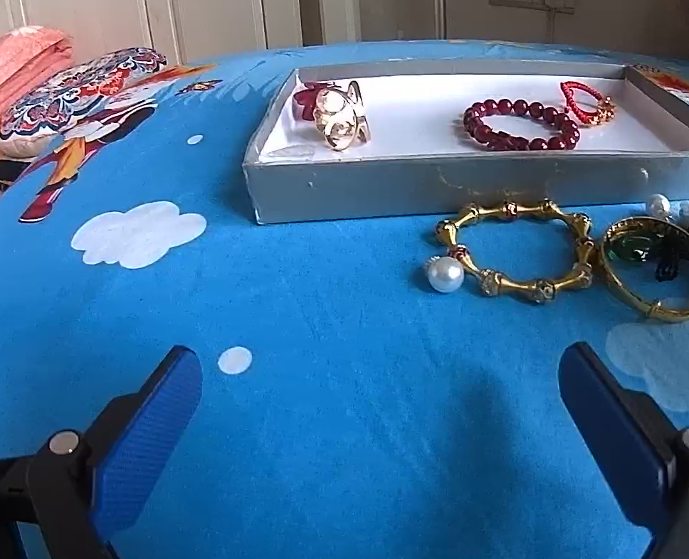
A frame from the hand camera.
- what is distance of pixel <547, 439> to the camera
A) 5 inches B) 9 inches
- A
- Is pixel <460, 240> nearer than 10 inches to the camera or not?
A) Yes B) No
- A
- Find the distance between pixel <5, 163> and pixel <650, 493>.
A) 75 inches B) 36 inches
- B
